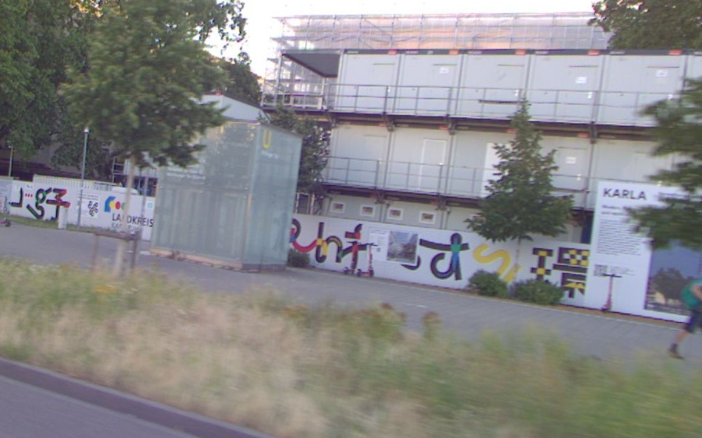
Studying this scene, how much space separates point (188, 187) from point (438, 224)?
11.4m

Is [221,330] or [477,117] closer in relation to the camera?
[221,330]

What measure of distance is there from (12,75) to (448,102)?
96.1 ft

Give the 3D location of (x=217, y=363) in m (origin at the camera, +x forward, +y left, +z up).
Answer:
(7.04, 1.24, -1.30)

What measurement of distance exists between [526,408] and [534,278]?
70.7ft

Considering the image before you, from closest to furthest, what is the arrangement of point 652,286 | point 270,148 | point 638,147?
1. point 270,148
2. point 652,286
3. point 638,147

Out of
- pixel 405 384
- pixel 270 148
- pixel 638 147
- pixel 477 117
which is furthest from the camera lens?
pixel 477 117

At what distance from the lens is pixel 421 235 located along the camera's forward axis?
96.4ft

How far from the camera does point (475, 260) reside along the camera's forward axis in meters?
28.6

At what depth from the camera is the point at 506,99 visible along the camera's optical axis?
3015 cm

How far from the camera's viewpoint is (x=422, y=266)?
29.3 meters

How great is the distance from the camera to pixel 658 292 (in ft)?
86.5

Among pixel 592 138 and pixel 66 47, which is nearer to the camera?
pixel 592 138

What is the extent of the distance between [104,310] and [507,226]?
1889cm

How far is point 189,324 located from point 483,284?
18.6 m

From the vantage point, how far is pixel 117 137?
1165 cm

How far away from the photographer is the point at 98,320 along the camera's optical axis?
8.06 m

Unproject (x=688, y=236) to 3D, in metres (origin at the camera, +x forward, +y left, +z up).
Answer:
(8.50, -3.31, -0.17)

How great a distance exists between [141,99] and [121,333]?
4739mm

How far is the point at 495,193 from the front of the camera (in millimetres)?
25826

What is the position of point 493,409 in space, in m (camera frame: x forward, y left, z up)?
(6.69, -1.14, -1.52)

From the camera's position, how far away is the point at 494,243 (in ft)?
90.8

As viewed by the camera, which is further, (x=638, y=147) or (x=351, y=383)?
(x=638, y=147)
